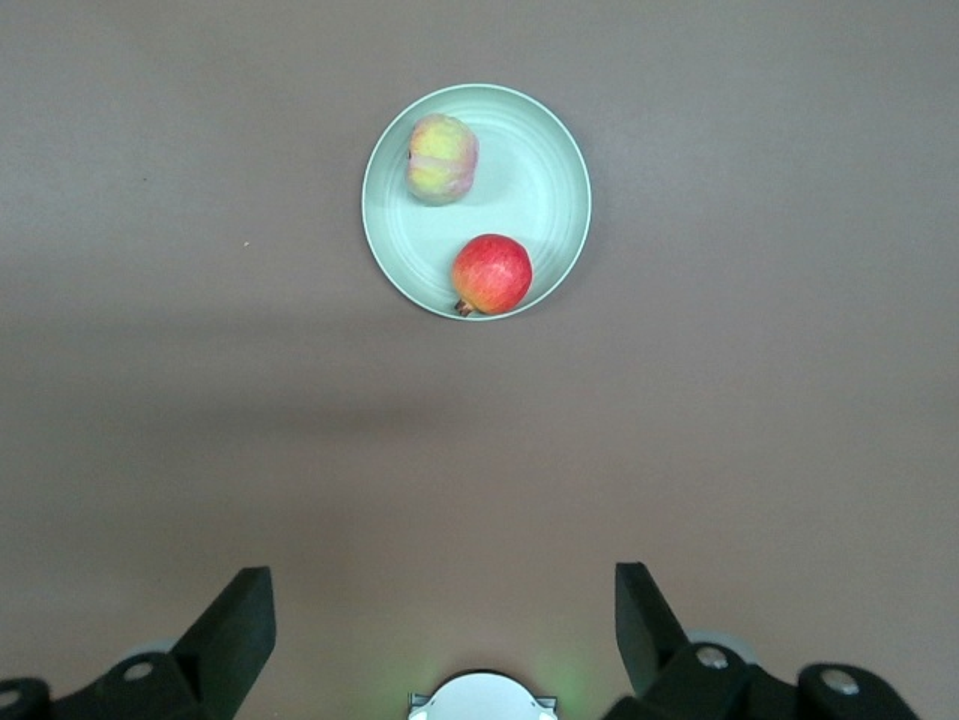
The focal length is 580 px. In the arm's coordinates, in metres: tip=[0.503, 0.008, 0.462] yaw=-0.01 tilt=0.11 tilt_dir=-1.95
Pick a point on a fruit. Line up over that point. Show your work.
Fruit: at (490, 266)
Spot straight below the gripper: (485, 324)
Gap right in the picture ≈ 0.007 m
Gap up in the picture ≈ 0.065 m
Picture right, in the arm's axes = (cos(yaw), sin(yaw)) = (cos(-0.01), sin(-0.01)) = (1.000, -0.010)
Picture up, in the arm's axes = (-sin(yaw), cos(yaw)) = (0.010, 1.000)
Move = gap right * picture right + gap up * picture up = 0.007 * (1.000, -0.010) + 0.065 * (0.010, 1.000) = (0.008, 0.065) m
Target = tip + move = (0.503, 0.008) + (0.008, 0.065) = (0.511, 0.073) m
Length of the move = sqrt(0.008^2 + 0.065^2) = 0.065 m
Lined up already (within 0.02 m)? 0.065 >= 0.02, so no
